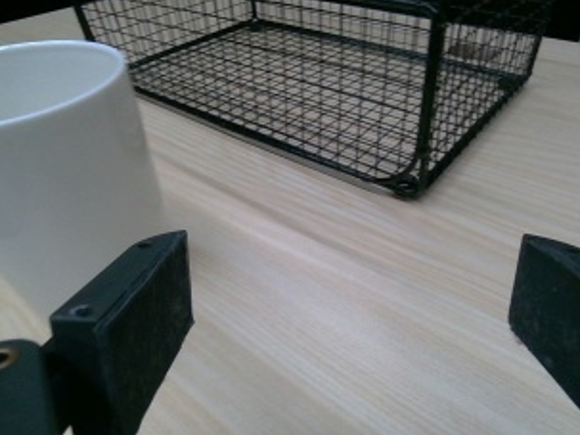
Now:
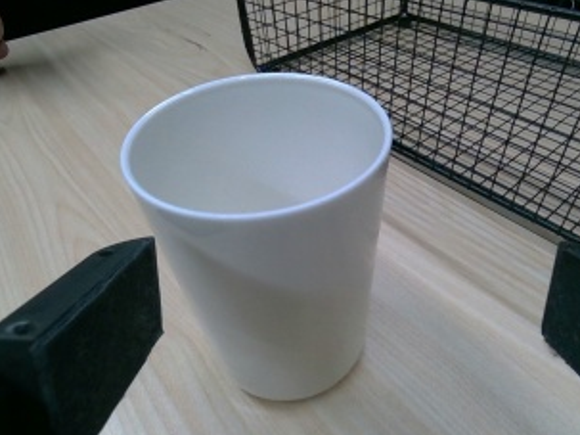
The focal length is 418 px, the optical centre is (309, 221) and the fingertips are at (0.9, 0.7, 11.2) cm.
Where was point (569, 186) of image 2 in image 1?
[371, 141]
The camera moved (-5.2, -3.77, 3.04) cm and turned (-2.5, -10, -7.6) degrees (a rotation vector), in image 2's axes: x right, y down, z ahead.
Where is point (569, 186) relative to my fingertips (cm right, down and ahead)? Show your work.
Same point in image 1: (371, 141)
Lens distortion: small
With the camera's turn undone = (371, 141) rotated by (2.5, 10, 7.6) degrees = (461, 132)
Shift in x = 461 - 569 = -108 px
Pixels from centre = 461 - 309 = 152 px
Depth = (focal length × move right - pixels from centre × move ahead) / shift = (418 × (-5.2) - 152 × 3.04) / (-108) = (-2173.6 - 462.08) / (-108) = -2635.68 / (-108) = 24.4 cm
Right of the camera = (x - centre x) × depth / focal length = (569 - 309) × 24.4 / 418 = 15.2 cm
Down from the camera = (y - centre y) × depth / focal length = (186 - 221) × 24.4 / 418 = -2.0 cm
From the fingertips = (right, down, depth) - fingertips = (15.2, -2.0, 24.4) - (0.9, 0.7, 11.2) = (14.3, -2.7, 13.2) cm
Between the fingers? no
